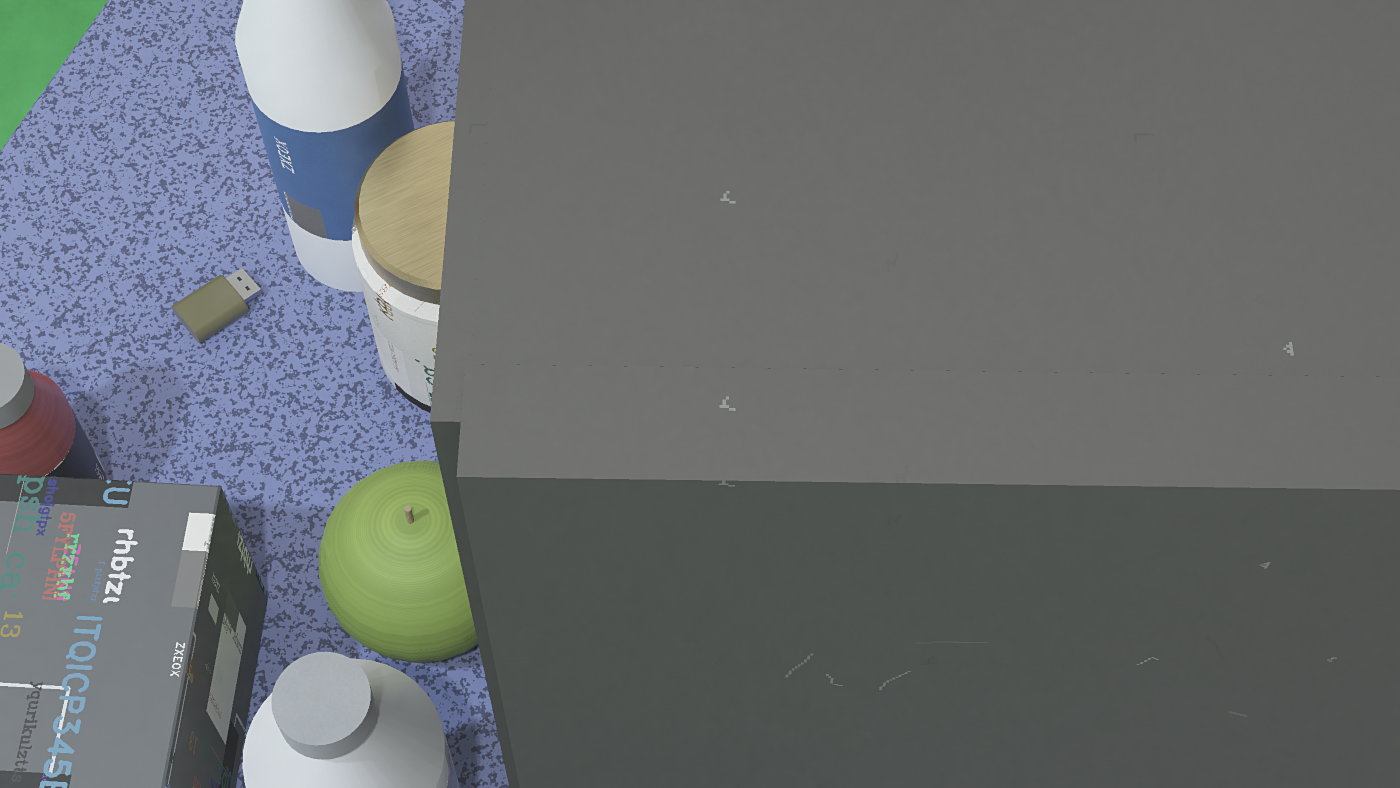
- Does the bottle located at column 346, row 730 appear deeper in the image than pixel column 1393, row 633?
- Yes
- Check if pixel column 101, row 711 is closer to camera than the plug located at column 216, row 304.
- Yes
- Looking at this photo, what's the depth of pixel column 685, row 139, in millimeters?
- It's about 249 millimetres away.
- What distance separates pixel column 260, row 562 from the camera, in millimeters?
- I'd say 826 millimetres.
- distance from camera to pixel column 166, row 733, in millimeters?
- It's about 687 millimetres away.
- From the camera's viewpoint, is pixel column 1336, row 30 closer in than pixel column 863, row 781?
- Yes
